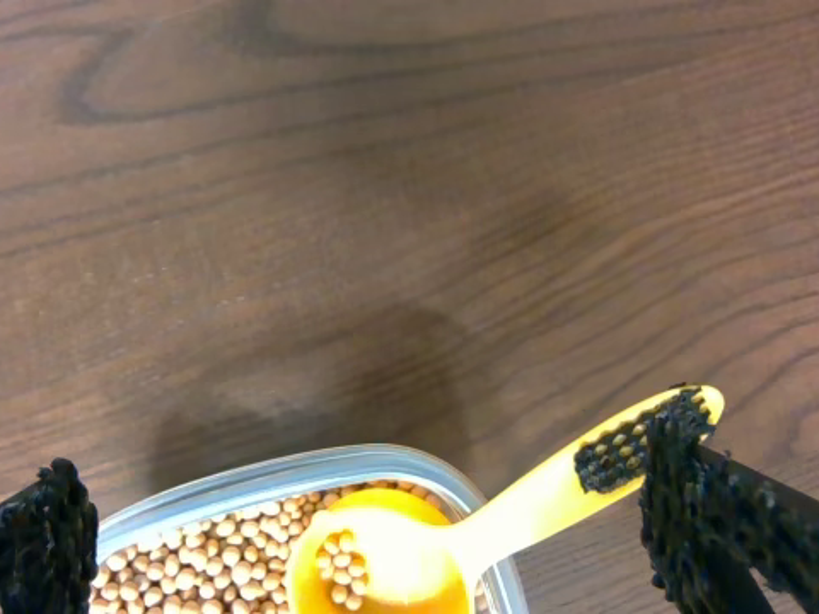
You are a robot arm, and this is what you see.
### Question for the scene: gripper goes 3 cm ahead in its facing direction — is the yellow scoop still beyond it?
Yes.

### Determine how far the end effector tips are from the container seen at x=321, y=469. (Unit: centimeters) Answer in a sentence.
From the fingertips, the distance to the container comes to 9.2 cm.

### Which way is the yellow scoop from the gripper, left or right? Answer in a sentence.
For alignment with the yellow scoop, the direction of travel is right.

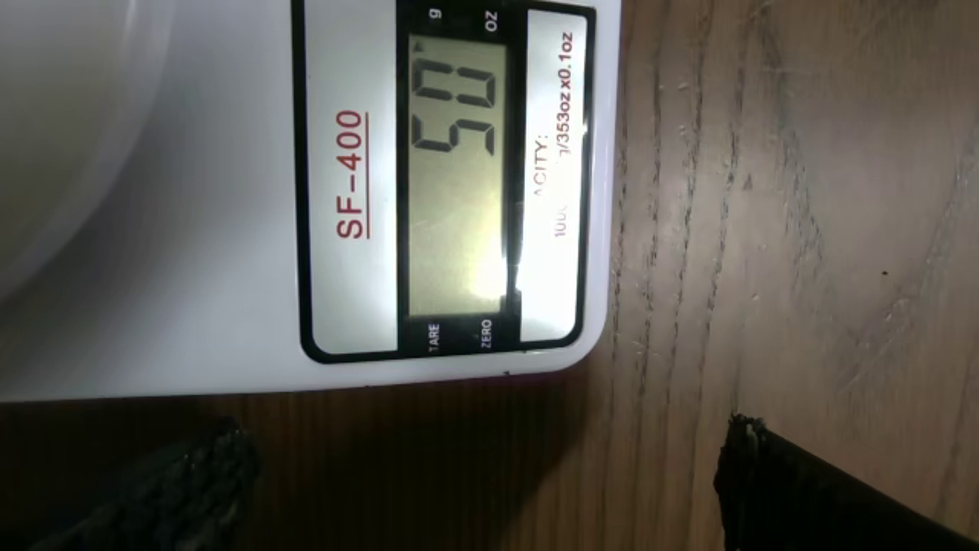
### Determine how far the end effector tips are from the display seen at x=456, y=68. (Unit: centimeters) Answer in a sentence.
From the fingertips, the distance to the display comes to 7.2 cm.

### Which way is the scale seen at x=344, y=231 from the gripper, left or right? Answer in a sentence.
For alignment with the scale, the direction of travel is left.

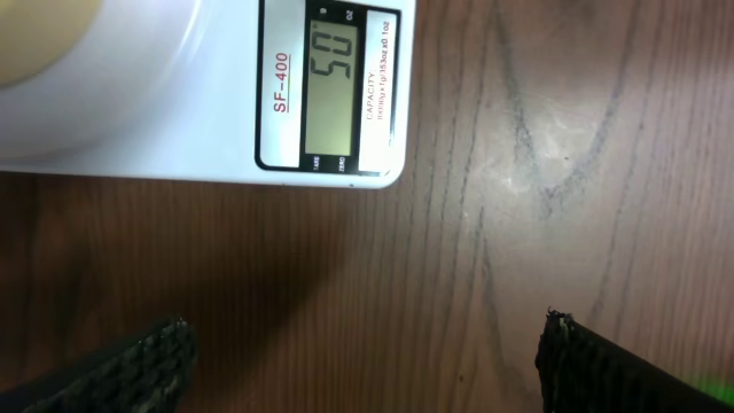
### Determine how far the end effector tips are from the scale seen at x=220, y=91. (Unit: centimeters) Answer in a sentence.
From the fingertips, the distance to the scale comes to 10.5 cm.

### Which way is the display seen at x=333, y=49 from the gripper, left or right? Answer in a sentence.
For alignment with the display, the direction of travel is left.

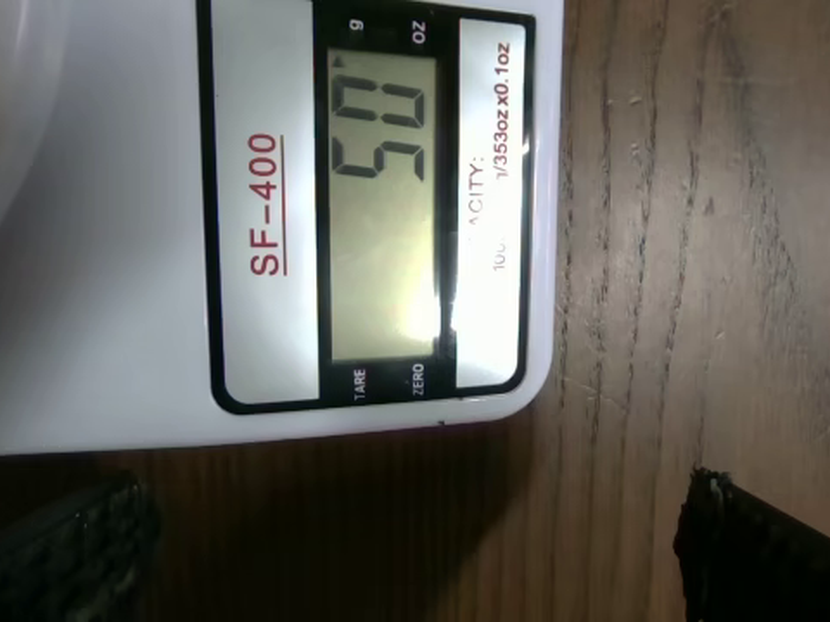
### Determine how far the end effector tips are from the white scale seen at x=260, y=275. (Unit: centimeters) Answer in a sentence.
From the fingertips, the distance to the white scale comes to 4.7 cm.

